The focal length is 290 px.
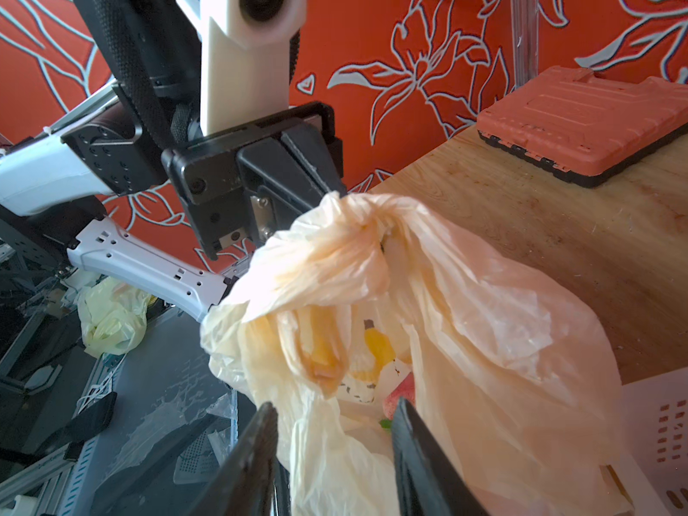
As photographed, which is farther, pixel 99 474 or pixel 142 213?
pixel 142 213

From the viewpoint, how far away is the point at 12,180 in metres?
0.294

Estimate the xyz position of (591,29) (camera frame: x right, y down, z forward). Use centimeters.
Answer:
(46.3, -40.0, 54.5)

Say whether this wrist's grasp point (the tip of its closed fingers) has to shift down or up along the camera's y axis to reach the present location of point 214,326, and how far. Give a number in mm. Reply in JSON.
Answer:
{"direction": "up", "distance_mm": 21}

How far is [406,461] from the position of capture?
8.3 centimetres

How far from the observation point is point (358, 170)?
2.471ft

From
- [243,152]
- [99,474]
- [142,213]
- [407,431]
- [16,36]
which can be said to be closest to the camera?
[407,431]

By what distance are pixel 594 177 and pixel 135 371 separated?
3.182 feet

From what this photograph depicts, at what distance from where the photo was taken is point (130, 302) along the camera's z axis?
76.2 centimetres

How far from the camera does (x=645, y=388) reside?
8.61 inches

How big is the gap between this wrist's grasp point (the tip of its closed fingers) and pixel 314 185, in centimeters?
9.0

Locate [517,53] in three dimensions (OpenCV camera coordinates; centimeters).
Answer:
(40.6, -44.8, 68.1)

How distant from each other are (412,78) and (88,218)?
663mm

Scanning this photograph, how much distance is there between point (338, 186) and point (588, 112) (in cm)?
56.6

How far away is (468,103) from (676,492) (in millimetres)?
729

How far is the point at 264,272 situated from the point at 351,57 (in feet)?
2.099

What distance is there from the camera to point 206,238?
0.515 ft

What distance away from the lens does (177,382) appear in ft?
1.919

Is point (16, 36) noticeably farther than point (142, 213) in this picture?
No

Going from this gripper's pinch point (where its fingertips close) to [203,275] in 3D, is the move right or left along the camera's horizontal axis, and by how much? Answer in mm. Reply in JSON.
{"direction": "left", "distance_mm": 206}

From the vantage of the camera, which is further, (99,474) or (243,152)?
(99,474)

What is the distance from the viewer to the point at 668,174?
420 mm

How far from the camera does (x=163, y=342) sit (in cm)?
69.1

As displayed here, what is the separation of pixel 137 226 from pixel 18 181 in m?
0.407

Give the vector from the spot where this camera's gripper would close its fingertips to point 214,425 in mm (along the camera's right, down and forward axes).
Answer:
(-215, 212, 385)

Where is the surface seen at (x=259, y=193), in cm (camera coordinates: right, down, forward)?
(-4.3, -3.0, 14.4)

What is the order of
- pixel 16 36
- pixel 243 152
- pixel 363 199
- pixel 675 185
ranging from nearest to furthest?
pixel 363 199
pixel 243 152
pixel 675 185
pixel 16 36
